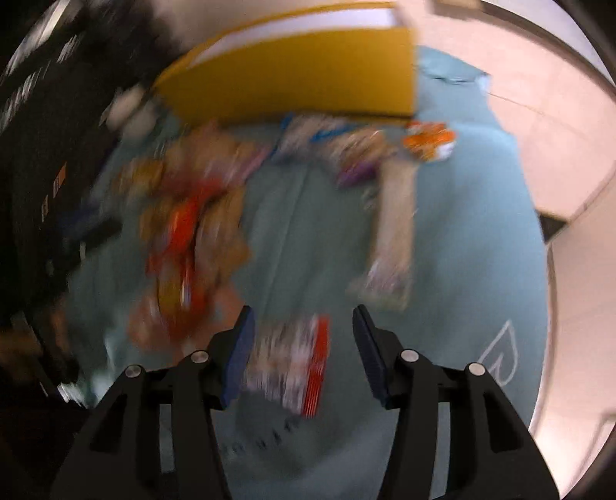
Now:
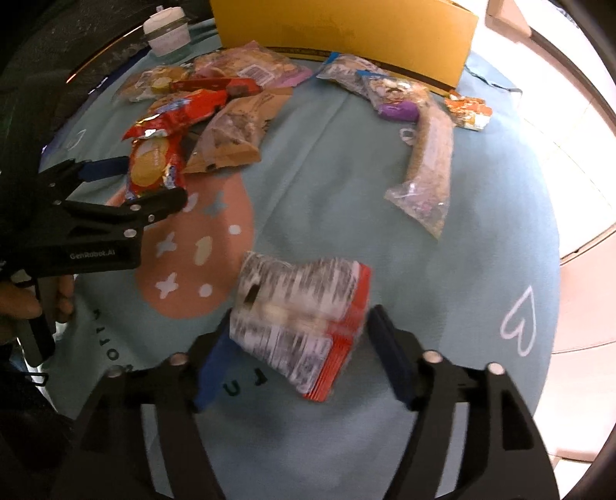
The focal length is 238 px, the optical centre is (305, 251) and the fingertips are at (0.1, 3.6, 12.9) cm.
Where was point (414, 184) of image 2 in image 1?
[374, 267]
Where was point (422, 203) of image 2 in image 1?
[383, 283]
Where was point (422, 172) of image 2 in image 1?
[381, 254]
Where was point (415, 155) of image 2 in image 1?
[374, 233]
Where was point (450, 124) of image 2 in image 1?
[410, 172]
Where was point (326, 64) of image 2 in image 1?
[279, 138]
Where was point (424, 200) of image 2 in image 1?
[385, 280]
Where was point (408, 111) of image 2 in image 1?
[365, 174]
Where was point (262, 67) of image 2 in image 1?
[223, 159]
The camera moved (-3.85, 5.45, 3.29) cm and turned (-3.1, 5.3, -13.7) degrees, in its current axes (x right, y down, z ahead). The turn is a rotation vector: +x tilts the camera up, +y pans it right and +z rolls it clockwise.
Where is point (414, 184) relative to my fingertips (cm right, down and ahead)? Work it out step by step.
Match in image 1: (374, 267)
Lens distortion: too large to triangulate
Depth ≈ 12.7 cm
Right of the camera ≈ 6.5 cm
Down from the camera ≈ -4.0 cm
From the fingertips = (right, down, depth) - fingertips = (6.5, -4.0, 12.7) - (0.1, 3.6, 12.9) = (6.4, -7.6, -0.2) cm
Between the fingers? no
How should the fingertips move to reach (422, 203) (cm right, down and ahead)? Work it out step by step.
Match in image 1: (383, 283)
Lens distortion: too large to triangulate
Depth ≈ 12.8 cm
Right of the camera ≈ 7.0 cm
Down from the camera ≈ -2.9 cm
From the fingertips = (right, down, depth) - fingertips = (7.0, -2.9, 12.8) - (0.1, 3.6, 12.9) = (6.9, -6.5, -0.1) cm
Between the fingers? no
